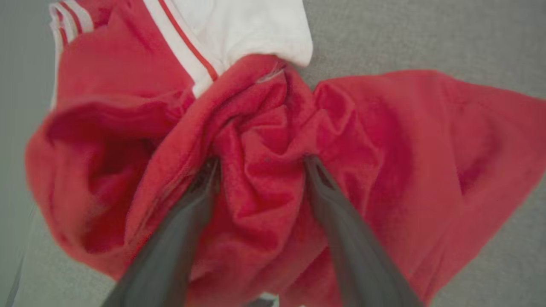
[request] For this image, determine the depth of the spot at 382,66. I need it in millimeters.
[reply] 158 millimeters
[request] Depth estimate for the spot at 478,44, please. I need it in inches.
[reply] 6.2 inches
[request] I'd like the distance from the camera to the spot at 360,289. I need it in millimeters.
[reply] 53 millimeters
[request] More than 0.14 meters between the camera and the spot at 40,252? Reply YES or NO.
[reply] YES
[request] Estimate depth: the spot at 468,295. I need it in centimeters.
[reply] 13.0 centimeters
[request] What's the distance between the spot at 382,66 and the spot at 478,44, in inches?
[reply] 3.4 inches
